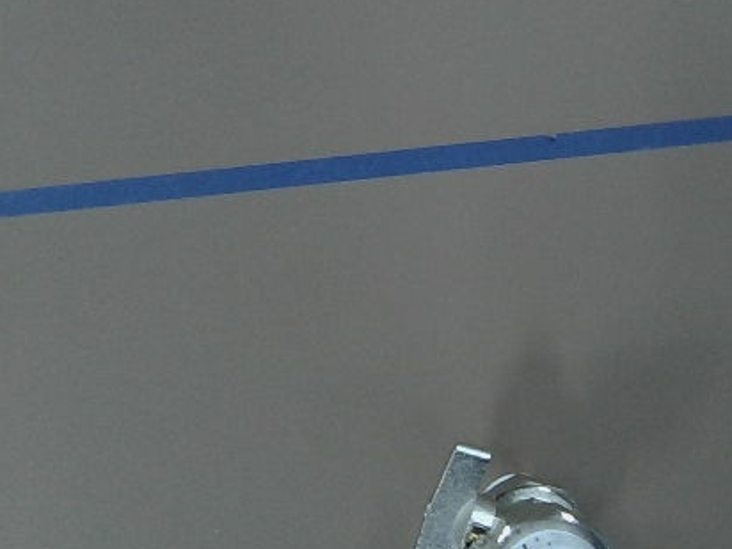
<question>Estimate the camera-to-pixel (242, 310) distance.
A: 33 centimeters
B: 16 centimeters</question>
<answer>A</answer>
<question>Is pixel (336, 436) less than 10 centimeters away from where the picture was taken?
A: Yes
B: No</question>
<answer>B</answer>
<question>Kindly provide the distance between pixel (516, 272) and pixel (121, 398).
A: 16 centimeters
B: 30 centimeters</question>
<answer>A</answer>
